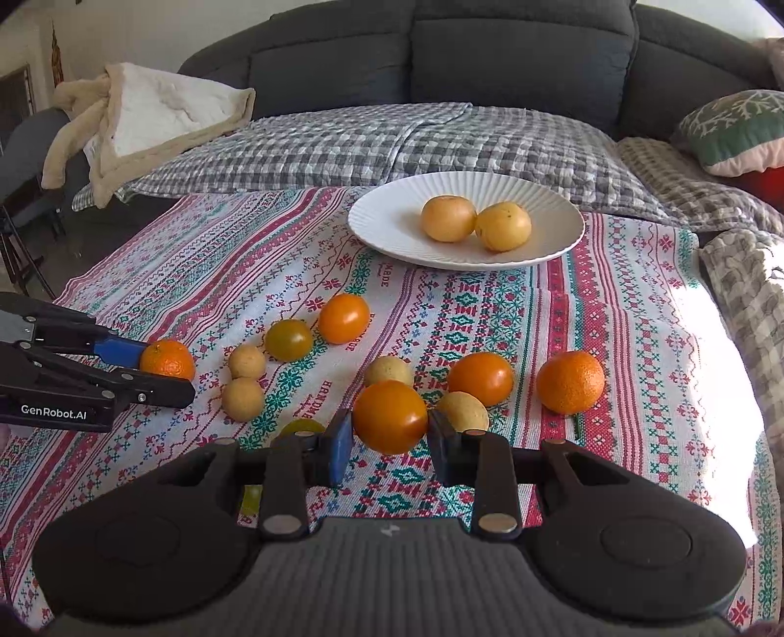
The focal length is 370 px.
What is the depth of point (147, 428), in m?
0.195
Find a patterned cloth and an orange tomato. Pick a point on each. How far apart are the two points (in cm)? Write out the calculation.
Patterned cloth: at (490, 313), depth ≈ 25.4 cm
Orange tomato: at (390, 417), depth ≈ 13.1 cm
Offset in the image plane ≈ 8.4 cm
Depth offset = 25.4 - 13.1 = 12.3 cm
Distance = sqrt(offset in the image plane^2 + depth offset^2) = sqrt(8.4^2 + 12.3^2) = 14.9 cm
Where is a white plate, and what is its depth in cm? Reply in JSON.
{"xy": [386, 220], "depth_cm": 33.6}
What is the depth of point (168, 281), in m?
0.349
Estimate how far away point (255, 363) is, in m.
0.220
